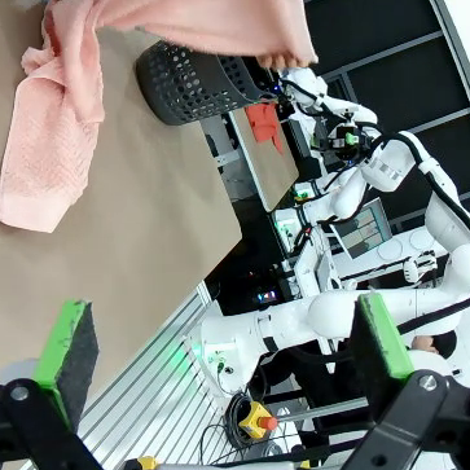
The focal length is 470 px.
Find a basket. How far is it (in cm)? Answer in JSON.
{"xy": [189, 86], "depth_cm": 97.7}
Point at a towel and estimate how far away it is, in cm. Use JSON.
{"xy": [53, 157], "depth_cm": 57.8}
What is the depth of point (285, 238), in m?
2.173
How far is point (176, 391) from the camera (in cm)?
96.5
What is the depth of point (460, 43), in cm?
417.1
